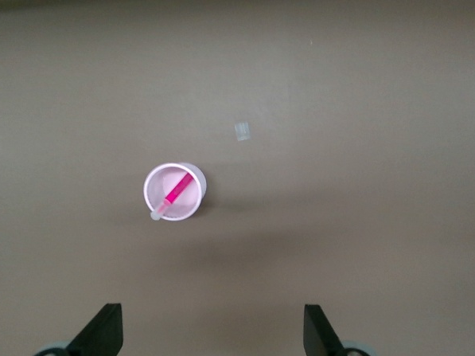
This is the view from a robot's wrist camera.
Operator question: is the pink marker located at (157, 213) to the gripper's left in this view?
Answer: Yes.
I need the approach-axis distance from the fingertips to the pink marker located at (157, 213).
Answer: 0.324 m.
